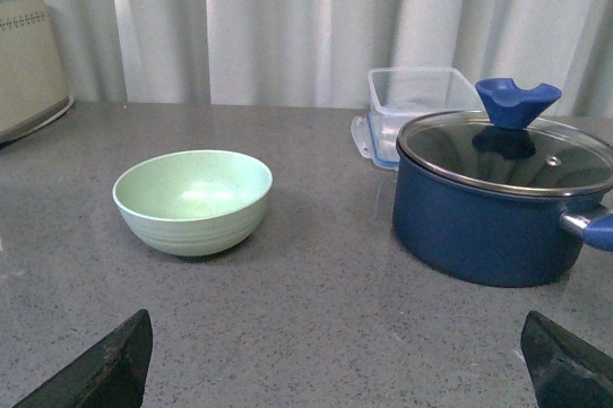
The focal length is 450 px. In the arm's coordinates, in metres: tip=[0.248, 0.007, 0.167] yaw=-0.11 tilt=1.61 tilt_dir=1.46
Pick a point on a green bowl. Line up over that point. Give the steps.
Green bowl: at (191, 204)
Going straight down, the gripper lands: below the picture
Error right in the picture ≈ -0.109 m
Error up in the picture ≈ 0.323 m
Picture right, in the arm's axes = (cos(yaw), sin(yaw)) = (cos(-0.11), sin(-0.11)) = (0.994, -0.110)
Picture up, in the arm's axes = (-sin(yaw), cos(yaw)) = (0.110, 0.994)
Move = error right × picture right + error up × picture up = -0.109 × (0.994, -0.110) + 0.323 × (0.110, 0.994) = (-0.073, 0.333) m
Target = tip + move = (0.248, 0.007) + (-0.073, 0.333) = (0.175, 0.340) m
Distance to move = √((-0.073)² + 0.333²) = 0.341 m
Lined up to begin with (within 0.02 m)? 0.341 ≥ 0.02, so no
